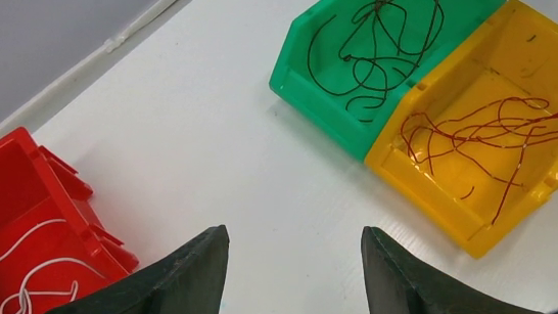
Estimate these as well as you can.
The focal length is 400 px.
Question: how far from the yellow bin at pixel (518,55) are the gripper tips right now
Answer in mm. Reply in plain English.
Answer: About 311 mm from the yellow bin at pixel (518,55).

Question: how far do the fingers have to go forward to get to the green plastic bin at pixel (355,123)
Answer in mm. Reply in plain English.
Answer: Approximately 173 mm.

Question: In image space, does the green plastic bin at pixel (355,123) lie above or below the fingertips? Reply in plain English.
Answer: The green plastic bin at pixel (355,123) appears above the fingertips in the photo.

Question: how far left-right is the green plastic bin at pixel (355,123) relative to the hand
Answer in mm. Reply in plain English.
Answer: My estimate is 45 mm to the right.

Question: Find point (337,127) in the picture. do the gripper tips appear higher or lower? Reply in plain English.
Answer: In the picture, the gripper tips appear lower than point (337,127).

